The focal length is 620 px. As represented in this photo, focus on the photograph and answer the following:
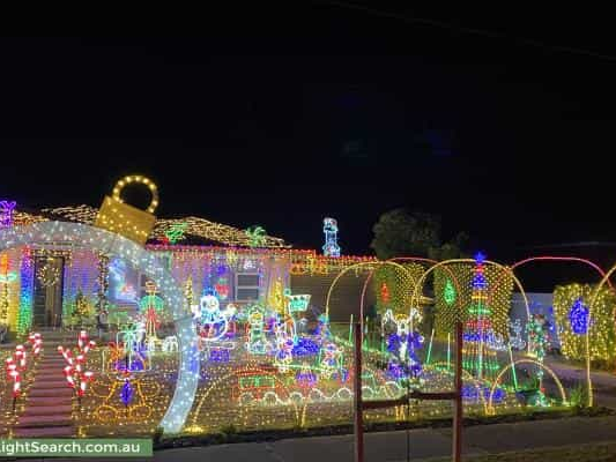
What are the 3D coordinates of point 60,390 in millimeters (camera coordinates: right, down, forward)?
(-3750, 2430, 9443)

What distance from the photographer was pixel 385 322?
15.5 meters

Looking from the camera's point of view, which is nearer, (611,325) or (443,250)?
(611,325)

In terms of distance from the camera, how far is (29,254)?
54.1 ft

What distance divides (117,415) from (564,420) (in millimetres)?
5630

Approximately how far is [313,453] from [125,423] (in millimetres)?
2768

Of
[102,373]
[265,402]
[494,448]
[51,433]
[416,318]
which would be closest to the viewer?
[494,448]

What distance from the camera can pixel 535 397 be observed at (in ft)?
27.8

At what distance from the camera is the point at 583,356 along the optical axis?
13120 millimetres

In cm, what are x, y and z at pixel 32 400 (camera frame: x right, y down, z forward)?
(-391, 241, 886)

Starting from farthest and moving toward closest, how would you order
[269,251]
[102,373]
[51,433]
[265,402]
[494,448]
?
[269,251] > [102,373] > [265,402] > [51,433] > [494,448]

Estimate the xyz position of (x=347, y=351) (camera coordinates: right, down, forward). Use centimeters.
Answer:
(96, 294, 1499)

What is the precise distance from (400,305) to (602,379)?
7.87 metres

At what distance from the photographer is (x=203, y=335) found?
15648 mm

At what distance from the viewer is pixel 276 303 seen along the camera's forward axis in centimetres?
1924

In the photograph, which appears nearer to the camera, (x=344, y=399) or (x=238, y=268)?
(x=344, y=399)

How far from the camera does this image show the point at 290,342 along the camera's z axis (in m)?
13.7

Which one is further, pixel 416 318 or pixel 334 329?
pixel 334 329

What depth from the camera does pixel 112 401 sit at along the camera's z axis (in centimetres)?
900

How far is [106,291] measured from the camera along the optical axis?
17.4 meters

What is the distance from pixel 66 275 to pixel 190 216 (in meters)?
4.80

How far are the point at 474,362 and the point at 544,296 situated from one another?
430 centimetres

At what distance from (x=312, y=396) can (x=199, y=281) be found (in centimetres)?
976
